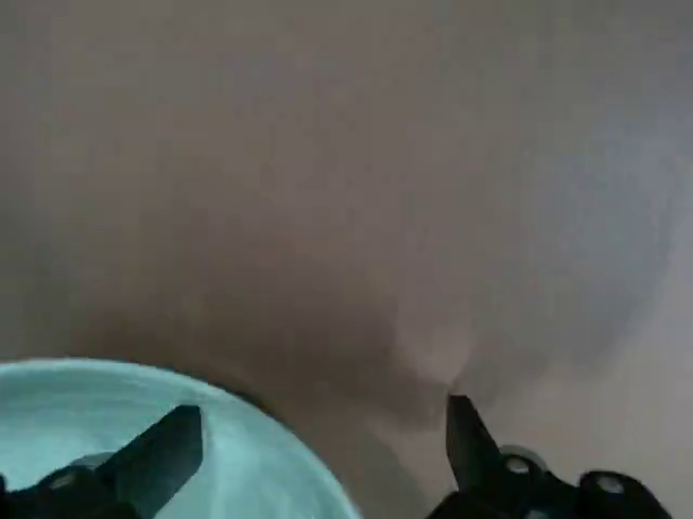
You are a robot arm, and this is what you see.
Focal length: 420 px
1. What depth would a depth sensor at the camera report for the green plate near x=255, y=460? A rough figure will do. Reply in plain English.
Depth: 15 centimeters.
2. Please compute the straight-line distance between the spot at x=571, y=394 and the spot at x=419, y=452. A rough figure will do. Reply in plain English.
About 6 centimeters, straight-line.
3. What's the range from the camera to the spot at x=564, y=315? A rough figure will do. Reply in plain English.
I'd estimate 14 centimeters.
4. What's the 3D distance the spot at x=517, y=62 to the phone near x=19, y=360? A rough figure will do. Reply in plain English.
I don't see a phone.
